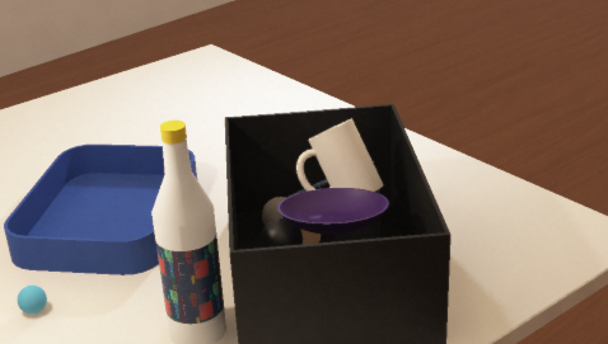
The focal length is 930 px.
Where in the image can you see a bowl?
(333, 210)

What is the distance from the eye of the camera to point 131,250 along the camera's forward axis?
4.345ft

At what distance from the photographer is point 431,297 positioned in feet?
3.706

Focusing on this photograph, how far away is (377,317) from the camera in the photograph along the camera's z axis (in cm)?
113.7

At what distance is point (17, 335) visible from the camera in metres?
1.226

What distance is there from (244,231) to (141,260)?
0.574ft

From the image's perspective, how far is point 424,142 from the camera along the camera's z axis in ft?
5.509

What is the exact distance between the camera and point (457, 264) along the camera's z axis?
133.3 centimetres

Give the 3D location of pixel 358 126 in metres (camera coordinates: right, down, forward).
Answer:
(0.083, -0.070, 1.429)

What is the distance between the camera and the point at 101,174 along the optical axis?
1617 millimetres

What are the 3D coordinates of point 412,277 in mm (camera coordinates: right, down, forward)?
(130, 127, 1113)

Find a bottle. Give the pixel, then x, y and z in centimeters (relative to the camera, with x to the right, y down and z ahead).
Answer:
(187, 248), at (-14.1, 9.2, 111.5)

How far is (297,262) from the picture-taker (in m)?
1.088

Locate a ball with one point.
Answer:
(280, 234)
